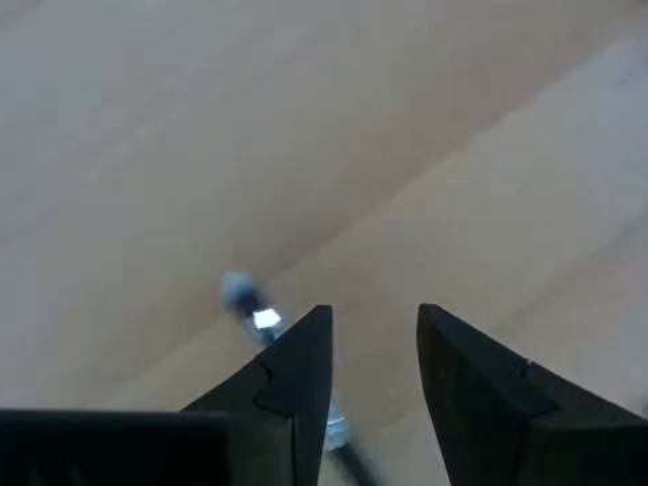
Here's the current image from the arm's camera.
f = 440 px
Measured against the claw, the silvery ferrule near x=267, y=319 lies left.
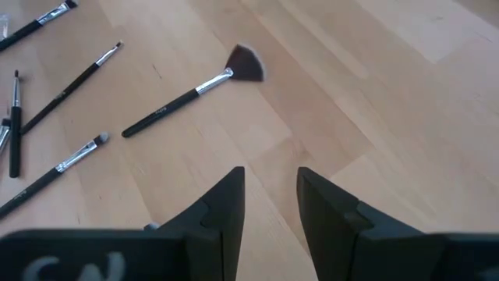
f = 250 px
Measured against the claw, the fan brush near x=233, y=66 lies left.
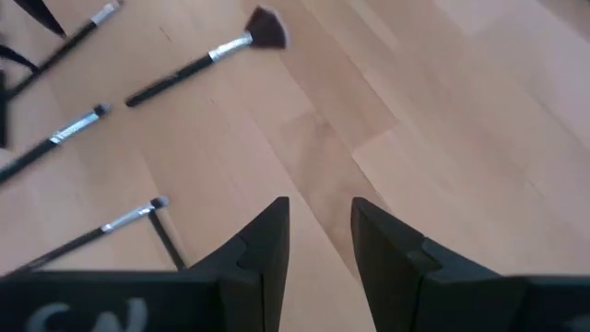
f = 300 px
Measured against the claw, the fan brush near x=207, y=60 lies left.
